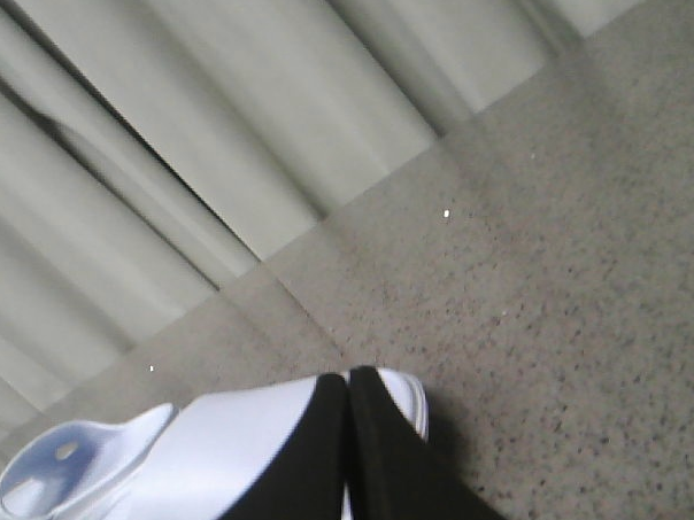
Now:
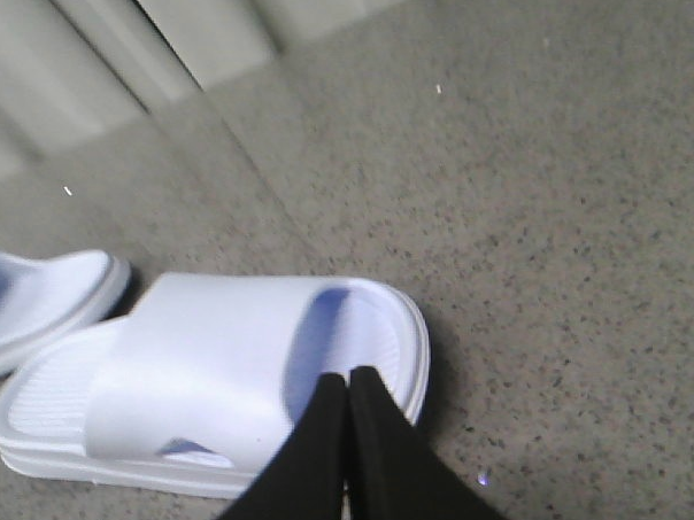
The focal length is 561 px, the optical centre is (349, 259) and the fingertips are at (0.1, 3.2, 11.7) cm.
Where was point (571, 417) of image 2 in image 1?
[572, 455]
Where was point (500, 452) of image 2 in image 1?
[508, 503]
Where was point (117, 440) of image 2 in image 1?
out of view
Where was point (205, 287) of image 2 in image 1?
[235, 399]
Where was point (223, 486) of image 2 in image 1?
out of view
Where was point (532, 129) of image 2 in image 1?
[523, 224]
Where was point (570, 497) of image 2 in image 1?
out of view
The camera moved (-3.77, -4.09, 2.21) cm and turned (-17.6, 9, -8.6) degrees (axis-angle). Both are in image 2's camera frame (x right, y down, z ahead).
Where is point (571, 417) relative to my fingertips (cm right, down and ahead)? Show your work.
Same point in image 1: (572, 455)
Lens distortion: small
Without the rotation = (572, 455) rotated by (17.6, -9, 8.6) degrees = (449, 292)
Shift in y = 292 - 417 = -125 px
Pixels from centre = 292 - 259 = 33 px
Depth = (focal length * move down - pixels from centre * move ahead) / shift = (561 * (-4.09) - 33 * 2.21) / (-125) = (-2294.49 - 72.93) / (-125) = -2367.42 / (-125) = 18.9 cm
Right of the camera = (x - centre x) * depth / focal length = (571 - 349) * 18.9 / 561 = 7.5 cm
Down from the camera = (y - centre y) * depth / focal length = (417 - 259) * 18.9 / 561 = 5.3 cm
From the fingertips = (right, down, depth) - fingertips = (7.5, 5.3, 18.9) - (0.1, 3.2, 11.7) = (7.4, 2.1, 7.2) cm
Between the fingers? no
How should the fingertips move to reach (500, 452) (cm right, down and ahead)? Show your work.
Same point in image 1: (508, 503)
Lens distortion: small
Without the rotation = (508, 503) rotated by (17.6, -9, 8.6) degrees = (385, 326)
Shift in y = 326 - 452 = -126 px
Pixels from centre = 326 - 259 = 67 px
Depth = (focal length * move down - pixels from centre * move ahead) / shift = (561 * (-4.09) - 67 * 2.21) / (-126) = (-2294.49 - 148.07) / (-126) = -2442.56 / (-126) = 19.4 cm
Right of the camera = (x - centre x) * depth / focal length = (500 - 349) * 19.4 / 561 = 5.2 cm
Down from the camera = (y - centre y) * depth / focal length = (452 - 259) * 19.4 / 561 = 6.7 cm
From the fingertips = (right, down, depth) - fingertips = (5.2, 6.7, 19.4) - (0.1, 3.2, 11.7) = (5.1, 3.5, 7.7) cm
Between the fingers? no
